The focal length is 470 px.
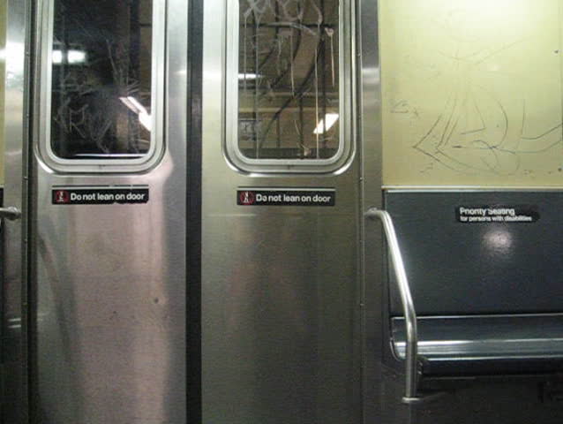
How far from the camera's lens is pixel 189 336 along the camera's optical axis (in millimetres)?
2074

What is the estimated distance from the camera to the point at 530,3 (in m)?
2.15

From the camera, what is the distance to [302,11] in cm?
216

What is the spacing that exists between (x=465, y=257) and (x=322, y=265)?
2.06ft

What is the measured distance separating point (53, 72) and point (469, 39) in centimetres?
189

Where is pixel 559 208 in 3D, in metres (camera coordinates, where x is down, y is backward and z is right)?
(-0.02, -2.11, 1.26)

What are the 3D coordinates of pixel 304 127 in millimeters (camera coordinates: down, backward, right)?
(-386, -2133, 103)

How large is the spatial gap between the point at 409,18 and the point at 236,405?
190cm

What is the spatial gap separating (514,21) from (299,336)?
174cm

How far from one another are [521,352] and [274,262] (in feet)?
3.41

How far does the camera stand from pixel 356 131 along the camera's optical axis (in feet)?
6.96

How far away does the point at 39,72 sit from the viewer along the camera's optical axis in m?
2.10

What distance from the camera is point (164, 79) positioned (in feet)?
6.86

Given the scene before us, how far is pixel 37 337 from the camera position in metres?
2.06

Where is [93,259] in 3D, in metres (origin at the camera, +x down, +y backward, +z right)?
(0.21, -2.07, -0.84)

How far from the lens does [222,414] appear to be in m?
2.07

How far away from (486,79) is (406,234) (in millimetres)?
804

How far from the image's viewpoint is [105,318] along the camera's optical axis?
2.06m
